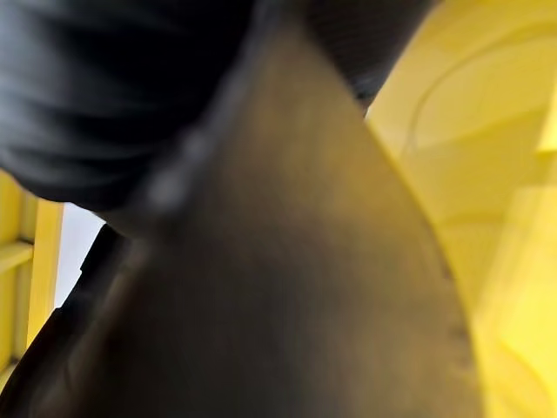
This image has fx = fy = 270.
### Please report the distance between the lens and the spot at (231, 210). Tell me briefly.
Its depth is about 7.4 cm.

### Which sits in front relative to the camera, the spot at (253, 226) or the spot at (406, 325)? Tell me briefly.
The spot at (253, 226) is closest.

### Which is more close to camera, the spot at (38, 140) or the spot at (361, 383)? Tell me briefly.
Looks like the spot at (38, 140).

